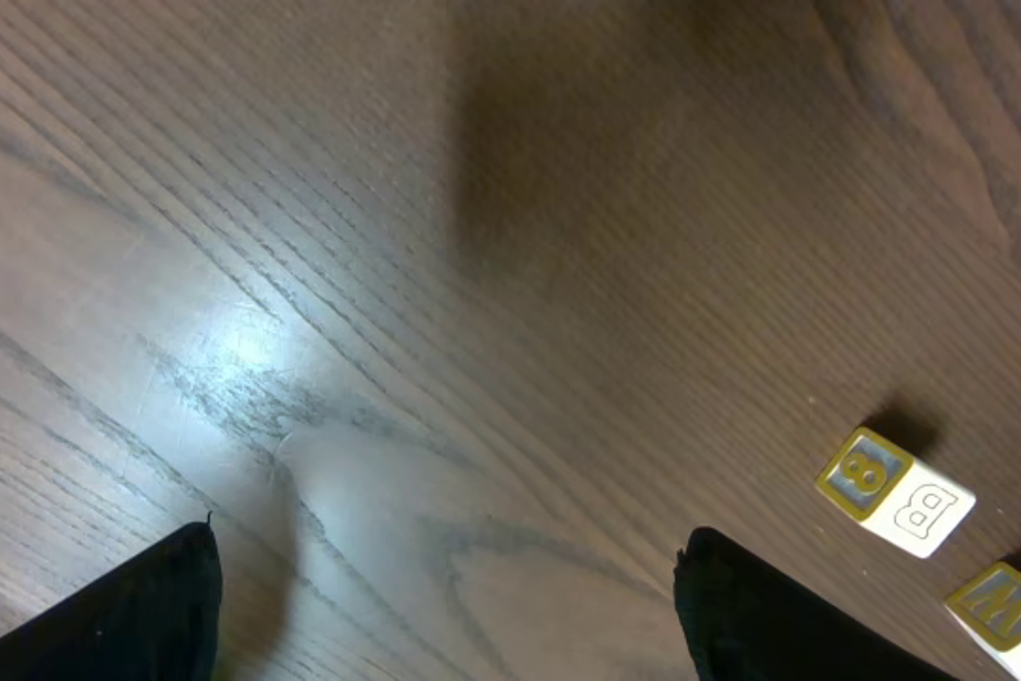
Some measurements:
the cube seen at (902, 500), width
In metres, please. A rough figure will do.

0.03 m

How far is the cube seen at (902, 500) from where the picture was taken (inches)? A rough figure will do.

8 in

